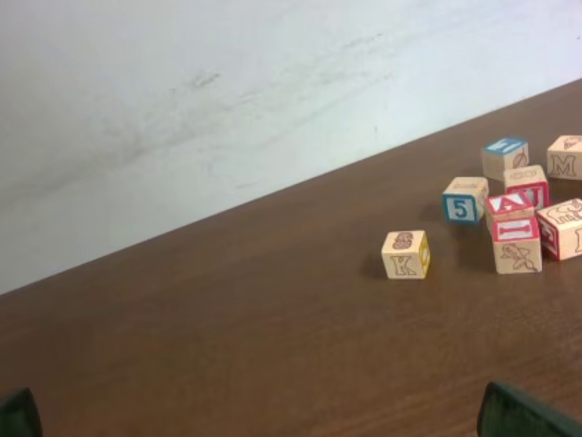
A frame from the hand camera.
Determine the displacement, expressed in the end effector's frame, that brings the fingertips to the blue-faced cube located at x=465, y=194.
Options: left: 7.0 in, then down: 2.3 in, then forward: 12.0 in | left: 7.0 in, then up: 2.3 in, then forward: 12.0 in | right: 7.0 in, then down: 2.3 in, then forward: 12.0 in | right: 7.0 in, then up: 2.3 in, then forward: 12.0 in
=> right: 7.0 in, then down: 2.3 in, then forward: 12.0 in
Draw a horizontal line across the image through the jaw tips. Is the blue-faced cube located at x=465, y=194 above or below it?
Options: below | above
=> above
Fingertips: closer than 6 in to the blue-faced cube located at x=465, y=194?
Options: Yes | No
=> No
